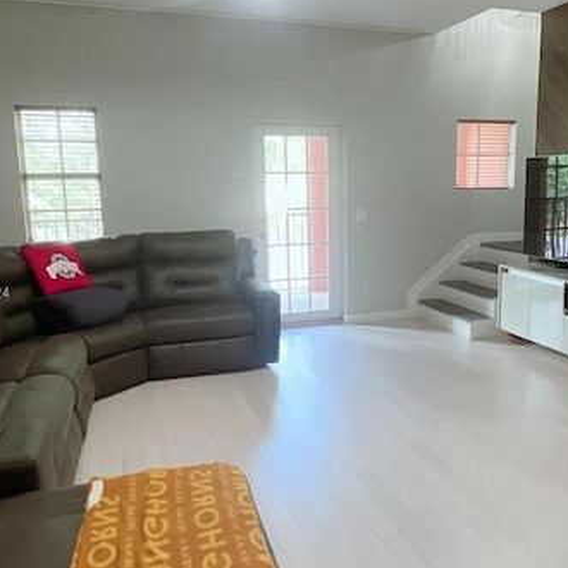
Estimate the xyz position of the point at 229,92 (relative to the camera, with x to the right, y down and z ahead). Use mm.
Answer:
(-461, -1716, 5358)

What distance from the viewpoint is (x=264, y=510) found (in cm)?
262

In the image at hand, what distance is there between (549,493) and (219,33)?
177 inches

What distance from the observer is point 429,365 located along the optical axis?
14.7ft

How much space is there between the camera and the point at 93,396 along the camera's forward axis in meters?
3.83

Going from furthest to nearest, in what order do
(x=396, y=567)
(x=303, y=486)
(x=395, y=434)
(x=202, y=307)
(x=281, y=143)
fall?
(x=281, y=143), (x=202, y=307), (x=395, y=434), (x=303, y=486), (x=396, y=567)

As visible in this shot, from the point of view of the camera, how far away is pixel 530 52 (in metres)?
6.06

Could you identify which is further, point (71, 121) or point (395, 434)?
point (71, 121)

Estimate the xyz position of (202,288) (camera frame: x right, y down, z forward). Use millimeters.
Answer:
(-639, 38, 4826)

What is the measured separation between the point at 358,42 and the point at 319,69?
490 mm

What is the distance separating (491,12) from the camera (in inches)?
233

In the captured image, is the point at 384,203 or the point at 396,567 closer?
the point at 396,567

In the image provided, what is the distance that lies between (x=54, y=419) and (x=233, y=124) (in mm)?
3531

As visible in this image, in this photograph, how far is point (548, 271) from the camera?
178 inches

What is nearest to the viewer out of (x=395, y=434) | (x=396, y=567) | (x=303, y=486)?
(x=396, y=567)

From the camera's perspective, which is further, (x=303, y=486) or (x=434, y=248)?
(x=434, y=248)

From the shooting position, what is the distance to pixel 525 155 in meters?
6.36

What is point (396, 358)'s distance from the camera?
4.69 meters

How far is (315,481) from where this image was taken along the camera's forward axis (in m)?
2.85

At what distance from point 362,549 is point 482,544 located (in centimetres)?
49

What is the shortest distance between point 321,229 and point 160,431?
2936mm

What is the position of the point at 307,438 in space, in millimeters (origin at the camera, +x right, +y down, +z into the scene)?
(144, 880, 3329)

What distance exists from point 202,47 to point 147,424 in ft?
10.9
